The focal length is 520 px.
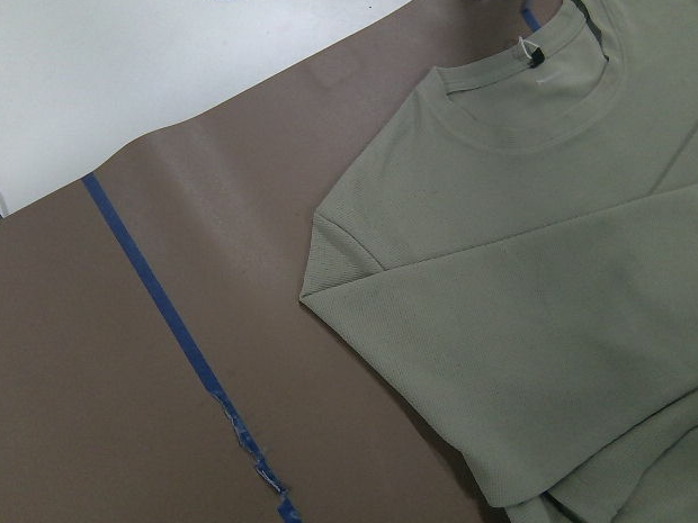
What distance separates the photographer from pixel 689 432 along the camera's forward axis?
38.5 centimetres

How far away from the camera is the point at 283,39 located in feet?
1.89

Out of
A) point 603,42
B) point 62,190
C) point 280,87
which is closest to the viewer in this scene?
point 62,190

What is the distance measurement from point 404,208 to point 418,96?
103 mm

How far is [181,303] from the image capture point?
0.39m

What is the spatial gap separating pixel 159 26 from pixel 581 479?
589 millimetres

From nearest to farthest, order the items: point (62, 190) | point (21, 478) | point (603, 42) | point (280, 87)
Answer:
point (21, 478)
point (62, 190)
point (280, 87)
point (603, 42)

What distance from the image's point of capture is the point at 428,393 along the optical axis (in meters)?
0.38

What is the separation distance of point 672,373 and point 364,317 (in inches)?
9.27

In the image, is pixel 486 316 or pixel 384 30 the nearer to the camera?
pixel 486 316

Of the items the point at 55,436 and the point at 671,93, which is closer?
the point at 55,436

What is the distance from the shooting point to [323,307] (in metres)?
0.39

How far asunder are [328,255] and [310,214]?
0.123 ft

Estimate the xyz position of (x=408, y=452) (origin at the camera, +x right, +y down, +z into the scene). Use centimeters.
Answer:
(4.2, 13.5, 36.9)

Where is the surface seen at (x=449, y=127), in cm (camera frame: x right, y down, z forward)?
(8.5, -11.3, 44.2)

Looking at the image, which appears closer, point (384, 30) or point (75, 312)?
point (75, 312)

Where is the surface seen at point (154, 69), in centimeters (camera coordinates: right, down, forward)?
(-20.6, -20.4, 55.5)

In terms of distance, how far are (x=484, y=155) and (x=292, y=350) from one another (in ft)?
0.74

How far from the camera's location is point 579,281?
1.352 ft

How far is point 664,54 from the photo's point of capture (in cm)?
47.9

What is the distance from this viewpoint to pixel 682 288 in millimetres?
414

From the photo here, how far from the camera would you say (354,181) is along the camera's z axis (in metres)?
0.42

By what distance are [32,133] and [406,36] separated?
38.0cm
